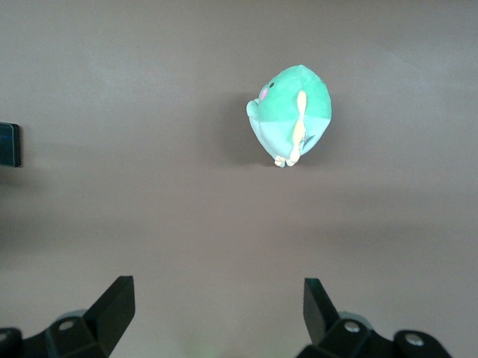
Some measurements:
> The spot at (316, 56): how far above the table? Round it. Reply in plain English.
Its height is 0 inches.
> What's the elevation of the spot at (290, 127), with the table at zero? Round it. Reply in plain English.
It's 7 inches up.
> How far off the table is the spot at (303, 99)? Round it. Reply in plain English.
Its height is 7 inches.
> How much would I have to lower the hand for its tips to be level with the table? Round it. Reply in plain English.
I'd estimate 16 inches.
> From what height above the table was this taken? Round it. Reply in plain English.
The camera is at 22 inches.
